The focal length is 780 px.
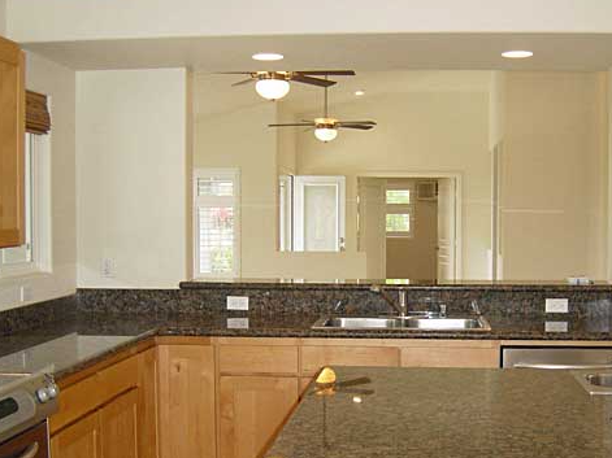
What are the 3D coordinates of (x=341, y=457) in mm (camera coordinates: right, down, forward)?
(74, 486, 1633)

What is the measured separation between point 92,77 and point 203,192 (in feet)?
17.5

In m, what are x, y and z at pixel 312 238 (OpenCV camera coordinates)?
(0.09, 0.13, 10.75)

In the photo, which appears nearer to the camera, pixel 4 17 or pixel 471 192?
pixel 4 17

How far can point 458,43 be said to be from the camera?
3.57 meters

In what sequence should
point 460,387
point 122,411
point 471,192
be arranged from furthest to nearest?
point 471,192 > point 122,411 > point 460,387

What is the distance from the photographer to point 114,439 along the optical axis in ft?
10.3

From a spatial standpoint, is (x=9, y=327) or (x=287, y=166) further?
(x=287, y=166)

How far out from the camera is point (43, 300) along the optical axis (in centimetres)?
388

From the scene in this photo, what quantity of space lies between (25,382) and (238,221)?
7.04m

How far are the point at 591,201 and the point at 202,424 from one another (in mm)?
4197

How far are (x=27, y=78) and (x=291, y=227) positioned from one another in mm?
6928

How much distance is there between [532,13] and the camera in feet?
10.9

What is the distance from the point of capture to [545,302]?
13.2 feet

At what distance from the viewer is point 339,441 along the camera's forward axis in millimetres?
1746

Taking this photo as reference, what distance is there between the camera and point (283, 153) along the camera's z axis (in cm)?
976

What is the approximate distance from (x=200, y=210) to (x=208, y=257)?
1.90 feet

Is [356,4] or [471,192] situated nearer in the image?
[356,4]

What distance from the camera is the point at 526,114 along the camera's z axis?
6.57 m

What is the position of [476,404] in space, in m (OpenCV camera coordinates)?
(0.46, 0.48, 2.08)

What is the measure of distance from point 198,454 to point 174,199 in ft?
4.42

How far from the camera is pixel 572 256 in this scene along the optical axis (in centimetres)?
648

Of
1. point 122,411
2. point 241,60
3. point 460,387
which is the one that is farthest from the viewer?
point 241,60
